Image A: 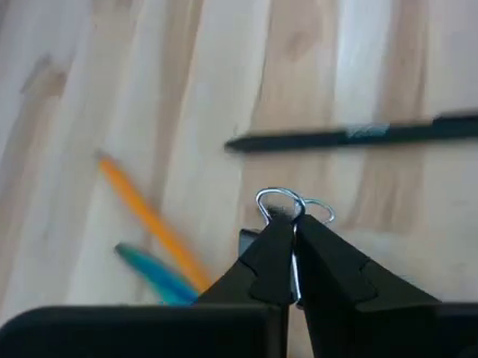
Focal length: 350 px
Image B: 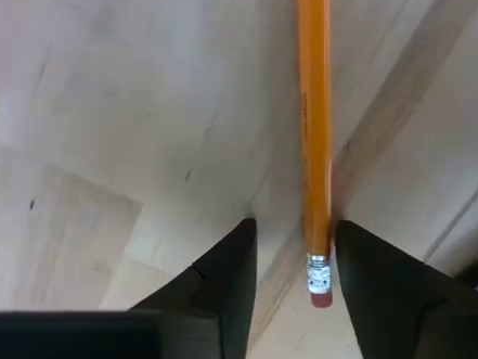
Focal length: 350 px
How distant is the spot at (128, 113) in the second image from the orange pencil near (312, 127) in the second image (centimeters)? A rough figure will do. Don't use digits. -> five centimetres
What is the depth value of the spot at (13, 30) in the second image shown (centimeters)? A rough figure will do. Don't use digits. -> nine centimetres
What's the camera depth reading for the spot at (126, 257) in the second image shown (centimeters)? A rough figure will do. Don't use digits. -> twelve centimetres
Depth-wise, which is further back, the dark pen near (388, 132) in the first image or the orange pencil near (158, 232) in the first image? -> the orange pencil
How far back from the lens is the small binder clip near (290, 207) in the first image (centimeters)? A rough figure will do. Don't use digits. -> seventeen centimetres
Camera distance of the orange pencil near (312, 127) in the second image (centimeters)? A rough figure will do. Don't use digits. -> nine centimetres
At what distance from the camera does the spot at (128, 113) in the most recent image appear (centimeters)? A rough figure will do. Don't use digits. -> ten centimetres
